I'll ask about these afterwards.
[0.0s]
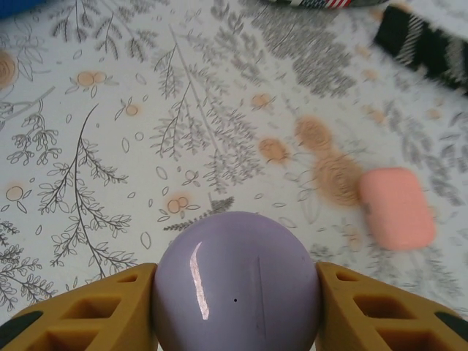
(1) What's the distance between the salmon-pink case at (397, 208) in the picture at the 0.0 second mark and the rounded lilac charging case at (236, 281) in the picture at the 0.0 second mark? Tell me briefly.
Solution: 0.160 m or so.
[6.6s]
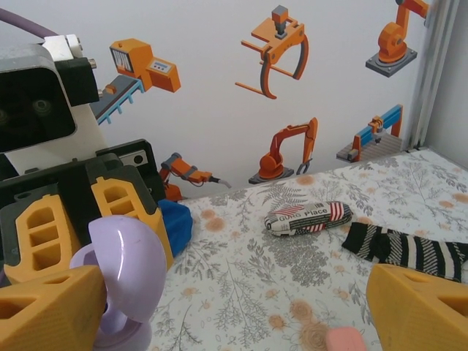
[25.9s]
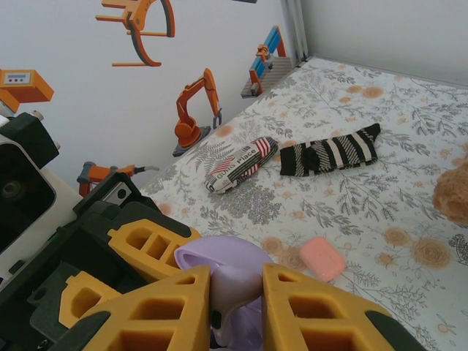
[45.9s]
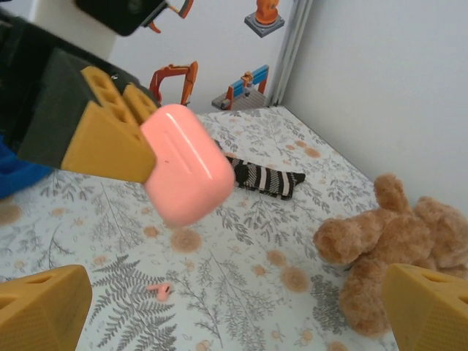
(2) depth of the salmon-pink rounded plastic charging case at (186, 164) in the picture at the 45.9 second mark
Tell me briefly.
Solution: Looks like 0.136 m.
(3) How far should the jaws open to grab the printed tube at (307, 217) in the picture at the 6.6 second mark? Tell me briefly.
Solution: Somewhere near 0.058 m.
